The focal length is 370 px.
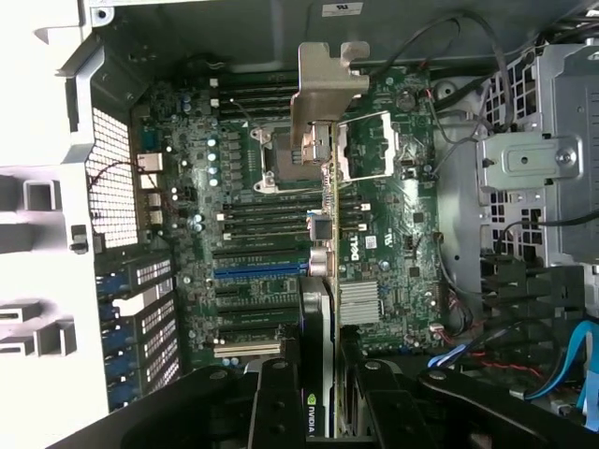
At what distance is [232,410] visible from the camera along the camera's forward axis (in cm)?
9.5

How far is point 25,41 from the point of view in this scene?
15.56 inches

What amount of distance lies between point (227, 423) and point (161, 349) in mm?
268

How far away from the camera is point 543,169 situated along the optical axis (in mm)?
315

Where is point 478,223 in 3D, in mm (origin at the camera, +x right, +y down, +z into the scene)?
(202, -7, 411)

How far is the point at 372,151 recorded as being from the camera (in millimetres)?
390

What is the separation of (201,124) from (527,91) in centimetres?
31.4

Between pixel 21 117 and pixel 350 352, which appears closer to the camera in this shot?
pixel 350 352

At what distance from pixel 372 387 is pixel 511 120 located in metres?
0.31

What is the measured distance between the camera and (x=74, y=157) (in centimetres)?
24.0

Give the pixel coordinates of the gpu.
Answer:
(328, 235)

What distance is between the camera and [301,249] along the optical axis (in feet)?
1.28

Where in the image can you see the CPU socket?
(282,154)

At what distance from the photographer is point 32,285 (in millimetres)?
401

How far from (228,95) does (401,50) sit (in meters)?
0.17

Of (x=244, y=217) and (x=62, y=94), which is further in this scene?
(x=244, y=217)

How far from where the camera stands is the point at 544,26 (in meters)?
0.33

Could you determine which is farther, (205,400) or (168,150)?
(168,150)

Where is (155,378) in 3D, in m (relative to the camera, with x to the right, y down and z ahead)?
(-0.123, 0.129, 0.316)
